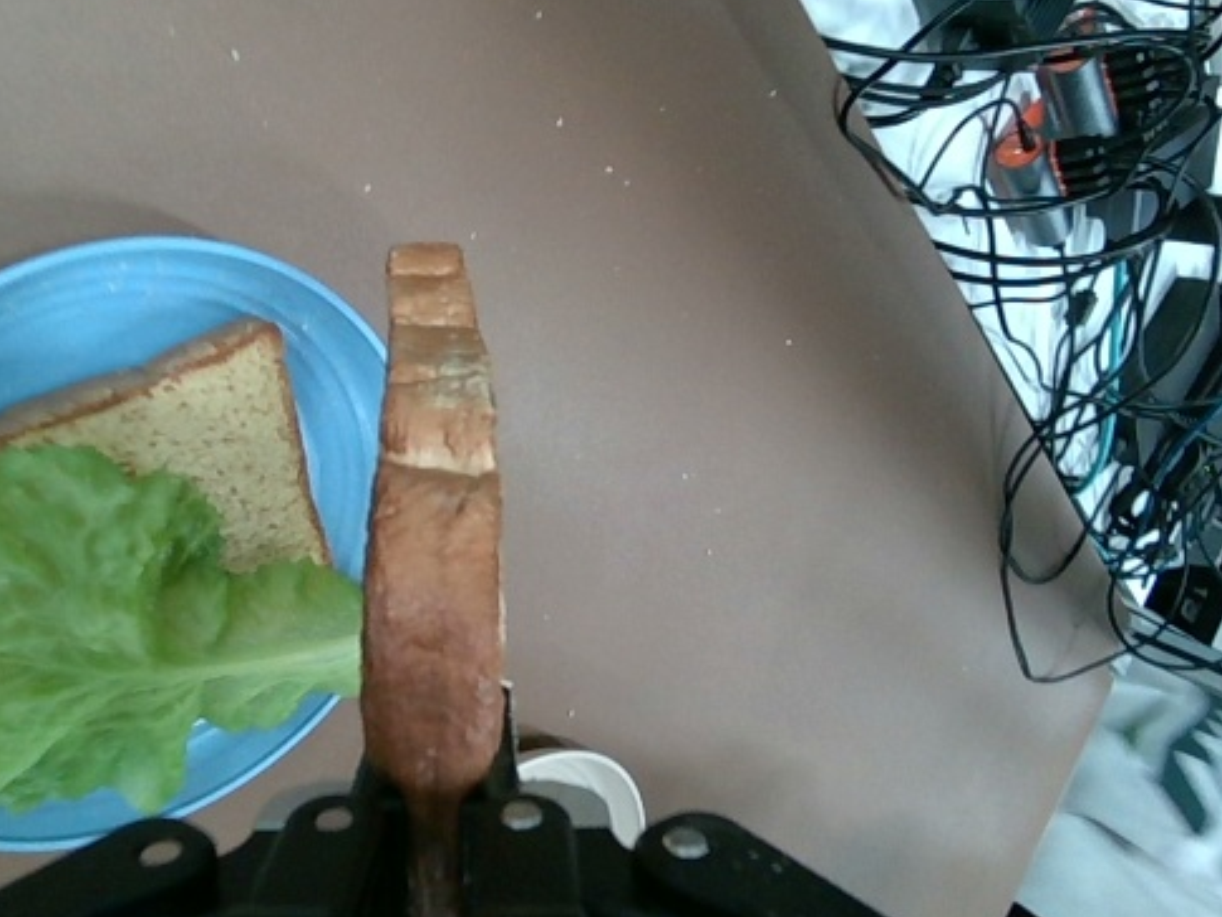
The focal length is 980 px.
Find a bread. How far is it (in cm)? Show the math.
Pixel: (434, 608)
Endpoints: (366, 603), (500, 603)
Size in pixels = 500 - 366 = 134 px
True size ~ 1.6 cm
Depth = focal length * true size / size in pixels = 980 * 1.6 / 134 = 11.7 cm
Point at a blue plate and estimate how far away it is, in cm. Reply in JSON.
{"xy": [59, 318], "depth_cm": 27.8}
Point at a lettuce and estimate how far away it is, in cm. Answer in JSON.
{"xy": [41, 633], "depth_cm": 26.9}
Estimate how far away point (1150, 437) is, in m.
0.965
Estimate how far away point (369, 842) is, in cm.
11.3
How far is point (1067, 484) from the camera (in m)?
0.891
